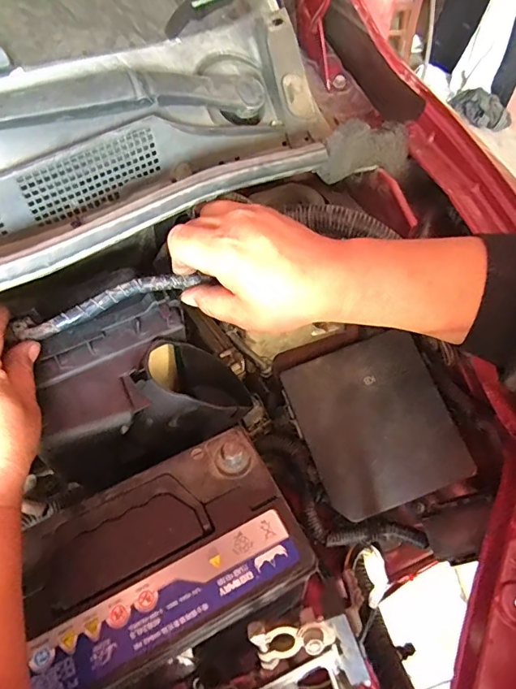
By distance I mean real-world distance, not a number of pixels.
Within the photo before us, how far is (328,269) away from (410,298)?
62 millimetres

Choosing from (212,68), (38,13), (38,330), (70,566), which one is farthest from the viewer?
(212,68)

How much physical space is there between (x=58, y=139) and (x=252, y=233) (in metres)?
0.21

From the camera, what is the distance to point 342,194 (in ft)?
1.74

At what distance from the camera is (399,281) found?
330mm

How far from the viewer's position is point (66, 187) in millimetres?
396

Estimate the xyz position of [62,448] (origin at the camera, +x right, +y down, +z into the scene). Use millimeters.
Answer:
(-157, 84, 376)

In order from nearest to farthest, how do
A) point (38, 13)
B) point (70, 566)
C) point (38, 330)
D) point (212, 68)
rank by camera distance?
point (70, 566)
point (38, 330)
point (38, 13)
point (212, 68)

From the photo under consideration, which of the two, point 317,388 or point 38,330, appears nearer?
point 38,330

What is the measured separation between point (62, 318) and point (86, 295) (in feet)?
0.23

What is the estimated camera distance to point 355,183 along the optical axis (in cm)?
51.2

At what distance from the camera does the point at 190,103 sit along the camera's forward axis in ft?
1.44

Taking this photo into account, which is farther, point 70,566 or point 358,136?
point 358,136

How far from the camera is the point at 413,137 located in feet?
1.63

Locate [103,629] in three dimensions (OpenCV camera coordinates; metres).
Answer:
(-0.101, 0.185, 0.304)

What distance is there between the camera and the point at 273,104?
0.49 m

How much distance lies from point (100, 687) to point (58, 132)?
0.42m

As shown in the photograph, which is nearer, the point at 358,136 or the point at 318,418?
the point at 358,136

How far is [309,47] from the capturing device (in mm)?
610

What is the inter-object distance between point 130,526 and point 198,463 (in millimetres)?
66

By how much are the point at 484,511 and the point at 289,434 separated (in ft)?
0.67

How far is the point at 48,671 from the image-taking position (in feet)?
0.95

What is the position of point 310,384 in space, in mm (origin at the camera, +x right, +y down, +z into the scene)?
(55, 42, 489)
